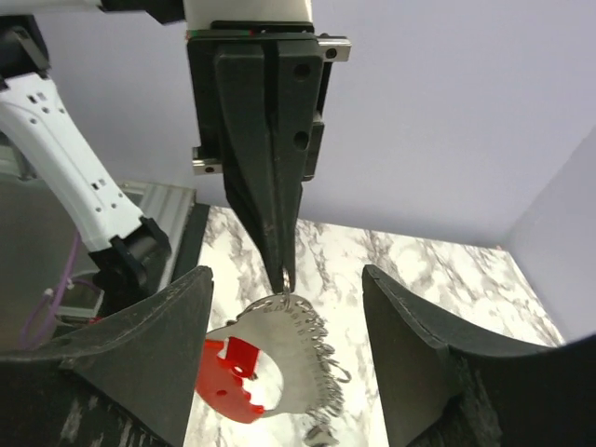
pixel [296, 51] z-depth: 16.2 centimeters.
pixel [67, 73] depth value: 59.9 centimeters.
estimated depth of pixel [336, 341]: 58.0 centimeters.
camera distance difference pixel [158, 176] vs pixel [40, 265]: 19.3 centimeters.
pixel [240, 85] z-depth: 16.3 centimeters.
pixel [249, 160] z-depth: 18.0 centimeters.
